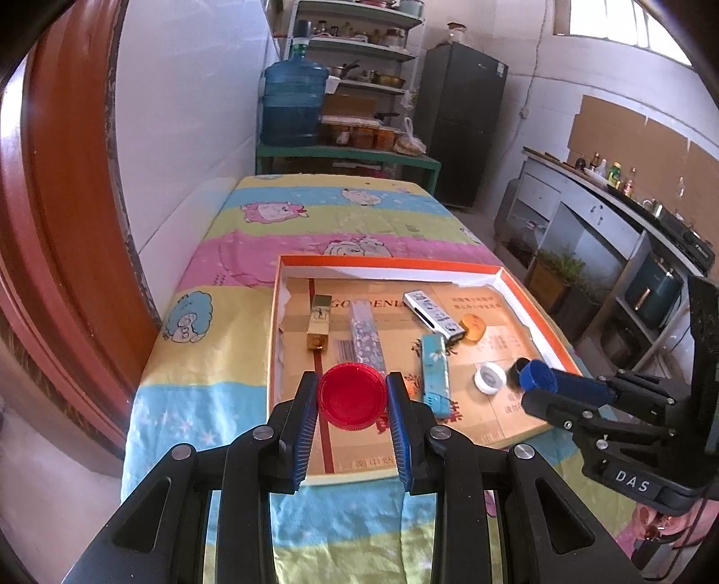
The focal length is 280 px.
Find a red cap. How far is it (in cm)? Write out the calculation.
Location: (350, 392)
Edge pixels: (352, 362), (352, 430)
Span in pixels = 430 - 362 = 68 px
Real span ≈ 3.0 cm
Distance = focal length * real span / span in pixels = 280 * 3.0 / 68 = 12.4 cm
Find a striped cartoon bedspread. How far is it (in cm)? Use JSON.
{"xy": [201, 392], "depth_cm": 19.1}
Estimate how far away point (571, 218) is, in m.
1.109
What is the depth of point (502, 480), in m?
0.062
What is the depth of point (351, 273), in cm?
32.1
